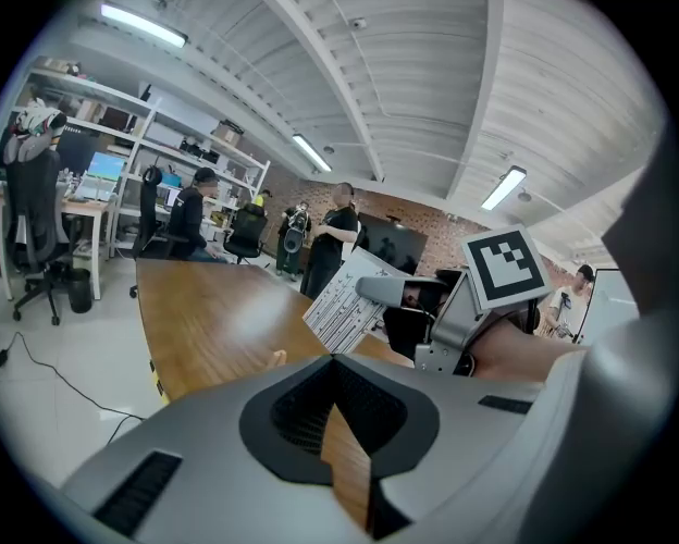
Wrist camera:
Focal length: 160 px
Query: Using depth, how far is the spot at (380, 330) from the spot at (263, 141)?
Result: 4.254 meters
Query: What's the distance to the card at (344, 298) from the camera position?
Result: 0.232 meters
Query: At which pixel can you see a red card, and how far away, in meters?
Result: No red card visible
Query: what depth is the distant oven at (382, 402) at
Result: Not in view
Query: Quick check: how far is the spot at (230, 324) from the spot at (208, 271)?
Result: 0.348 meters
